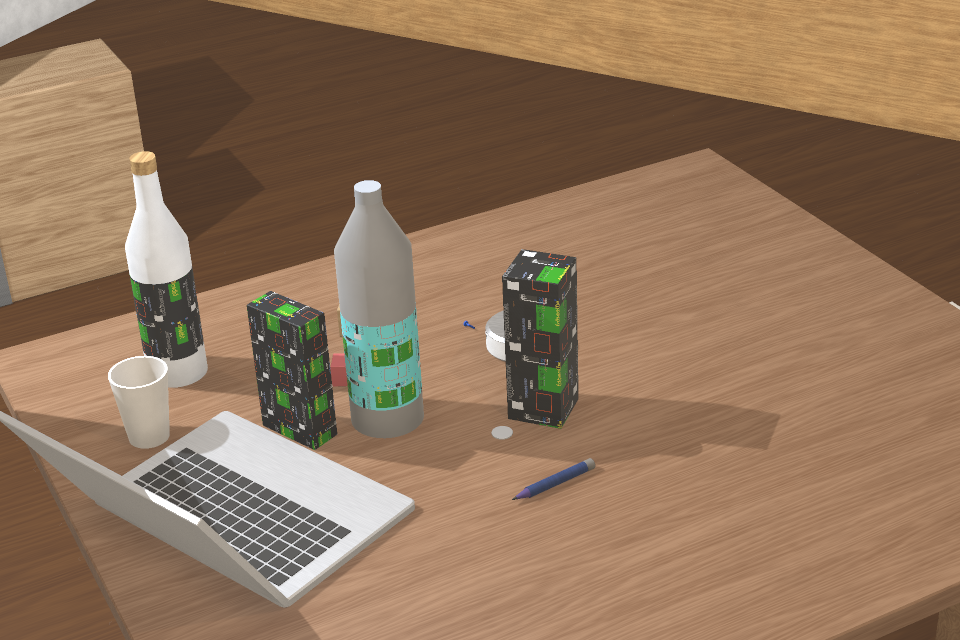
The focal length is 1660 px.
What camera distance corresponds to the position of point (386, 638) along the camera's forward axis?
1.667 m

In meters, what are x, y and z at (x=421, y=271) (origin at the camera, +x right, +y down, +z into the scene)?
(-0.081, -0.067, 2.296)

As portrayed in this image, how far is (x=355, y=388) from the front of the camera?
6.368 feet

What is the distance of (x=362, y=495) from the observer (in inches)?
72.83

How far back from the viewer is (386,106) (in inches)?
185.87

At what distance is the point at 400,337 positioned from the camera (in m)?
1.898

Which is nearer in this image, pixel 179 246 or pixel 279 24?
pixel 179 246

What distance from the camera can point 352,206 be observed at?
13.797 feet

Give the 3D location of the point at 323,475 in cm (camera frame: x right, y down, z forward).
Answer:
(-17.8, 17.7, 188.5)

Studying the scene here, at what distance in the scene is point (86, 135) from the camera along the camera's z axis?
12.337ft

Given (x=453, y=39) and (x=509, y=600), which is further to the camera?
(x=453, y=39)

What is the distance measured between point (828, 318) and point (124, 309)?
2.098 meters

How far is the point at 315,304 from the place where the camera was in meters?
2.233

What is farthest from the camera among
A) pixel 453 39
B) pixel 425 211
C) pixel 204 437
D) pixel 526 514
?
pixel 453 39

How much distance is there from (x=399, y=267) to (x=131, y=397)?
35.1 centimetres

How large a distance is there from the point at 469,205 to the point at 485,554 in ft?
8.104

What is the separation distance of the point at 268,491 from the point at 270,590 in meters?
0.203
